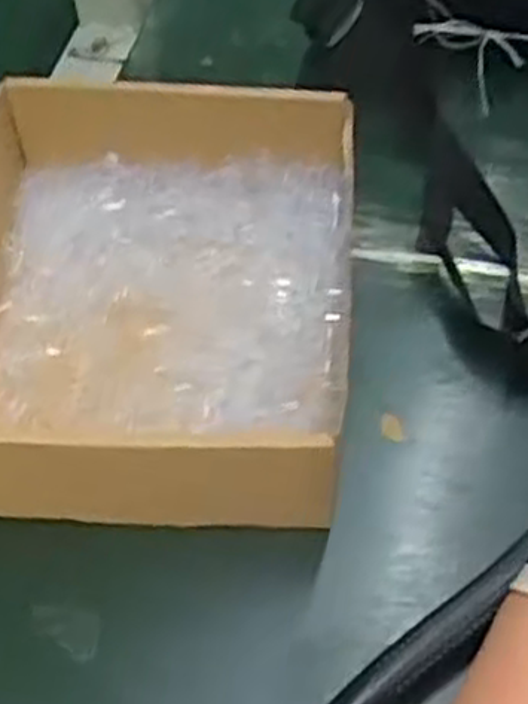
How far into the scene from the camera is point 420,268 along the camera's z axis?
0.56m

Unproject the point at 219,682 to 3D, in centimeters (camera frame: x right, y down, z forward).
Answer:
(-1.8, 13.3, 42.9)

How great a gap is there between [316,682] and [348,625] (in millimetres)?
28

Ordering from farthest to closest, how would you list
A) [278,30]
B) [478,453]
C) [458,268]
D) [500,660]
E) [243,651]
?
1. [278,30]
2. [458,268]
3. [478,453]
4. [243,651]
5. [500,660]

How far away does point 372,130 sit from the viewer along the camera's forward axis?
60.2 cm

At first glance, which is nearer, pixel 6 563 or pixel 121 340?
pixel 6 563

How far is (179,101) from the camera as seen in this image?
536mm

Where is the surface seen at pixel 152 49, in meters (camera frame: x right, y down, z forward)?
(-0.065, -0.176, 0.654)

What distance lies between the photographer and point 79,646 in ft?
1.44

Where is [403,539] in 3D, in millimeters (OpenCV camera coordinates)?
(61, 82, 465)

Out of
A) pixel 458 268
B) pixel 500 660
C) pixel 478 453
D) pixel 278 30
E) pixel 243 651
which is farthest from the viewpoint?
pixel 278 30

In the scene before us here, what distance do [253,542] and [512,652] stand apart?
0.13 m

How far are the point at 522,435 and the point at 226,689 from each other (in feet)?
0.60

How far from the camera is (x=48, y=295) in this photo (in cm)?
53.9

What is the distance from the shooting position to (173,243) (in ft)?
1.81

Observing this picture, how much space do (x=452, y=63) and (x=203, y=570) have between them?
12.95 inches

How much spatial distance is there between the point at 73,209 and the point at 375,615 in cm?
25.5

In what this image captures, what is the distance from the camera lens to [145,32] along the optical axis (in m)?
0.65

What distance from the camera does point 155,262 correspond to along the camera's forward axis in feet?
1.79

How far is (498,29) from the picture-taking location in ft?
2.05

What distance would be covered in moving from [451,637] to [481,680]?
0.106 ft

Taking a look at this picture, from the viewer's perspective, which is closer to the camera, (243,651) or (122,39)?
(243,651)
